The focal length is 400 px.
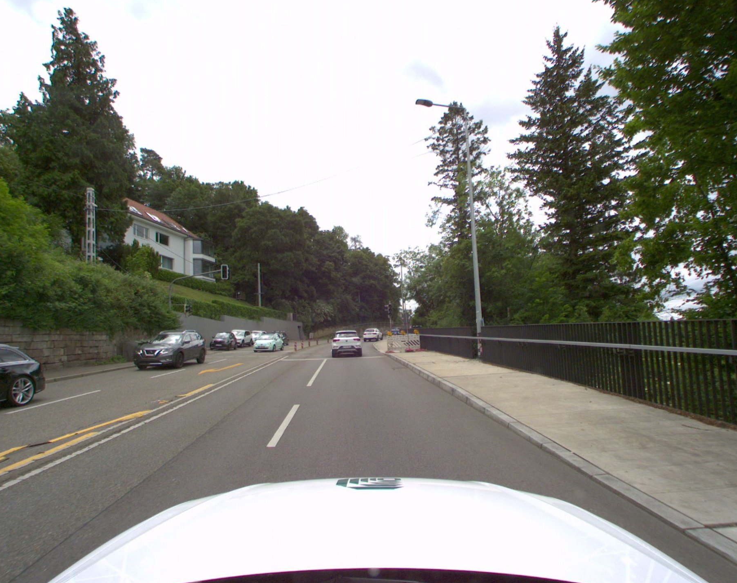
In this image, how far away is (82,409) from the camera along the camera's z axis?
27.0 ft

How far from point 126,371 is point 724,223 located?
19454mm

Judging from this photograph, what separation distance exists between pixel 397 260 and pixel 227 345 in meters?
21.5

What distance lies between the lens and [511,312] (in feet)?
68.6

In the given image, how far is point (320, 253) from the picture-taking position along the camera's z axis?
77.5m

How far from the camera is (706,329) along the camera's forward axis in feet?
18.5

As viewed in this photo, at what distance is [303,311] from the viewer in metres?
65.7

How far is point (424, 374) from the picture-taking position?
12.2m

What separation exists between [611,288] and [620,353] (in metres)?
15.5

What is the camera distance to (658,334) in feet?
21.4

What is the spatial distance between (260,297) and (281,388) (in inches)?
1824

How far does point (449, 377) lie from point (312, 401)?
404 centimetres

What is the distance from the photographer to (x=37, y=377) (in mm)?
9233

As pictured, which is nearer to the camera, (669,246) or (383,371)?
(669,246)

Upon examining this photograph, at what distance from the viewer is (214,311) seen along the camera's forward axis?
131ft

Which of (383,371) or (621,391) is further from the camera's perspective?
(383,371)

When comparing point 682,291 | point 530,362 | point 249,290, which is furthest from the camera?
point 249,290

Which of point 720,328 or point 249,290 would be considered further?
point 249,290

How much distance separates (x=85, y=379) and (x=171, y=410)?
875cm

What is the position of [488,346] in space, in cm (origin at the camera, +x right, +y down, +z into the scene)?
(428, 196, 1414)

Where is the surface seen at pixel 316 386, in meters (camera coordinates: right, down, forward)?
(-1.47, 2.62, 10.84)

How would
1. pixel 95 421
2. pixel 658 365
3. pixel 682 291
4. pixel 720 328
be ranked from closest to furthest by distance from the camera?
pixel 720 328 < pixel 658 365 < pixel 95 421 < pixel 682 291

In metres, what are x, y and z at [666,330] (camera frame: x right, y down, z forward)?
(4.83, 0.65, 6.47)
